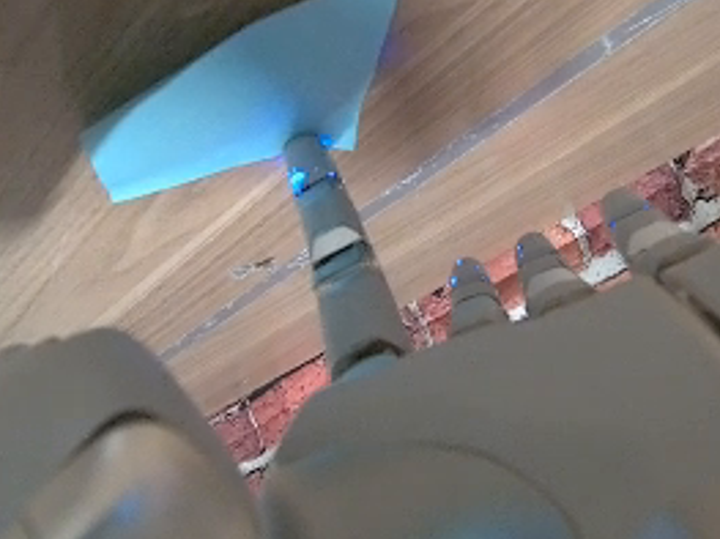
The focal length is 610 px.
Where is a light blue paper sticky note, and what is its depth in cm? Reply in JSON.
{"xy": [277, 86], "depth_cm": 15.5}
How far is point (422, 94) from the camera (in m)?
0.200
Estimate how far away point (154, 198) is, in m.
0.192
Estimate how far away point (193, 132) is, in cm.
16.2
